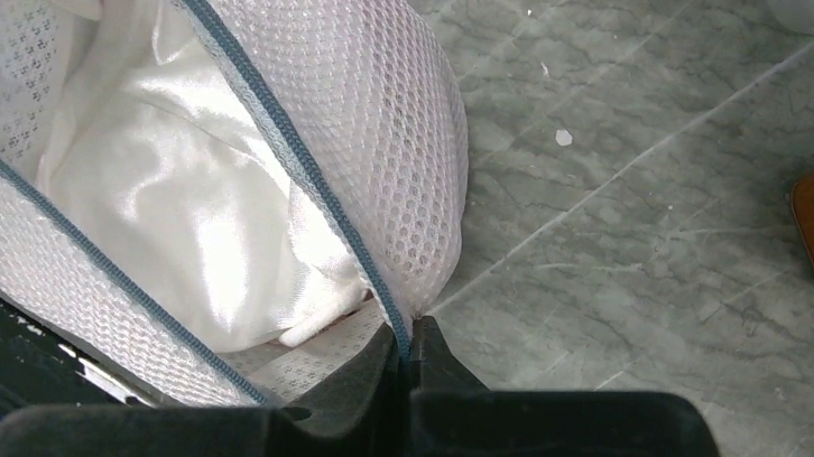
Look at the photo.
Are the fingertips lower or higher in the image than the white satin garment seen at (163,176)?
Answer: lower
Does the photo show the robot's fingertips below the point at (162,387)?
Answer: no
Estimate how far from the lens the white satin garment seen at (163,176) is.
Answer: 7.3 inches
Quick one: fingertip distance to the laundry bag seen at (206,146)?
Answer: 4.3 inches
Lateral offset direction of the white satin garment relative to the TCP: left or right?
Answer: left
